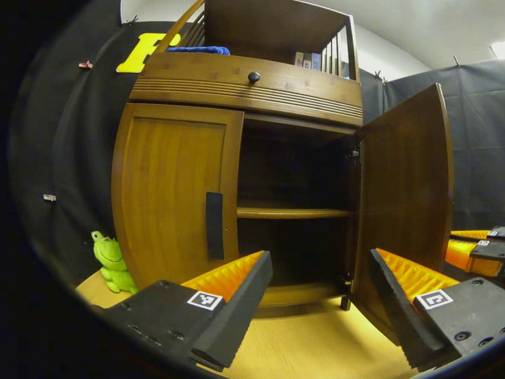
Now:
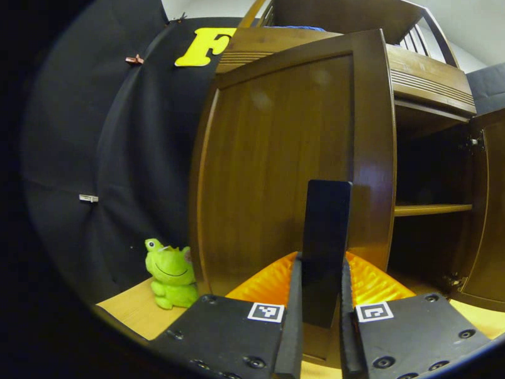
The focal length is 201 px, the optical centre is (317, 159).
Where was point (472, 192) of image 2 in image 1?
[355, 199]
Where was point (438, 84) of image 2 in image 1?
[322, 99]
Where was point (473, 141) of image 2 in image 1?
[354, 152]
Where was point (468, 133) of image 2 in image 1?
[354, 144]
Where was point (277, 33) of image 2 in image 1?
[180, 58]
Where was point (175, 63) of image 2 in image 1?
[117, 69]
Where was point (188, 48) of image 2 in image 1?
[130, 54]
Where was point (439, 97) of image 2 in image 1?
[319, 112]
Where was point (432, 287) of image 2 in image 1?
[331, 284]
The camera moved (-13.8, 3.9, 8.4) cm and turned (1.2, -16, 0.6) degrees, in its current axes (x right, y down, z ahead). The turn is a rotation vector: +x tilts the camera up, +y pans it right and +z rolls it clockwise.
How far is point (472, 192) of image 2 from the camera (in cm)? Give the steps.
In image 1: (355, 199)
Lens distortion: too large to triangulate
Depth by eye: about 36.1 cm
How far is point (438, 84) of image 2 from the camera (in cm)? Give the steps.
In image 1: (322, 99)
Lens distortion: too large to triangulate
Depth by eye: about 36.9 cm
